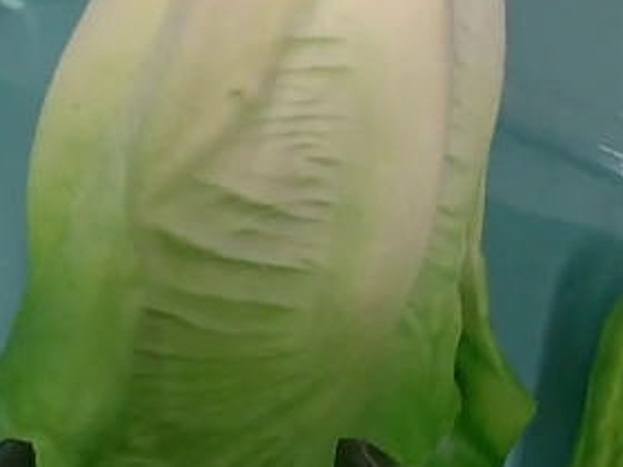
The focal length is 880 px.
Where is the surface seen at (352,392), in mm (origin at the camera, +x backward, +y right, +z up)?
(-168, 8, -31)

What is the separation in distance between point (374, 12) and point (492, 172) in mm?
113

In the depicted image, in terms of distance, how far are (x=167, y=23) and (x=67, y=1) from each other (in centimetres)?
11.0

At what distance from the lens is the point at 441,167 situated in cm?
17.1

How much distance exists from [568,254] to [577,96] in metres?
0.045

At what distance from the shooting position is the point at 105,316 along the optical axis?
0.523ft

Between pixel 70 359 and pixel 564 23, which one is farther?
pixel 564 23

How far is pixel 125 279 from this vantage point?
0.159 metres

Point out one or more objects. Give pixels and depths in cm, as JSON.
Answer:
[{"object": "cabbage", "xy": [263, 265], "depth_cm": 15.7}]

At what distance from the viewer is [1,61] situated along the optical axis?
0.267m

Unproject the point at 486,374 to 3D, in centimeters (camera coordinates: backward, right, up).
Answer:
(-20.6, 4.0, -3.3)

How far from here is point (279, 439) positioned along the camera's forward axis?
0.549 feet

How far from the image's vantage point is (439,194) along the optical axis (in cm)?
17.0

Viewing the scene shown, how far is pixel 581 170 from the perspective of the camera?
0.267 m

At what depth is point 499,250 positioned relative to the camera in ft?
0.870

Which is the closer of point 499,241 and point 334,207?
point 334,207

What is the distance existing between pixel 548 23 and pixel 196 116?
139 millimetres
